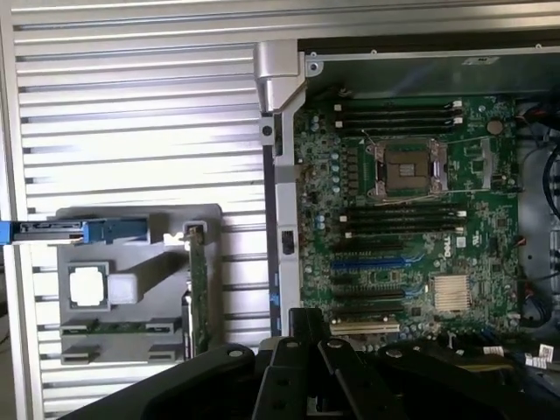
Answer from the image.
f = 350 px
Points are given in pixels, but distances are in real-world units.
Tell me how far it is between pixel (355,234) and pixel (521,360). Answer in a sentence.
I get 23.4 cm.
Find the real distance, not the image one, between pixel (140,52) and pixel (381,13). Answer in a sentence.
I get 31.5 cm.
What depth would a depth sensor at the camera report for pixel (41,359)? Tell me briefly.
About 46.4 cm.
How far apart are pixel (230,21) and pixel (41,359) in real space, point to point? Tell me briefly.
51.8 cm or so.
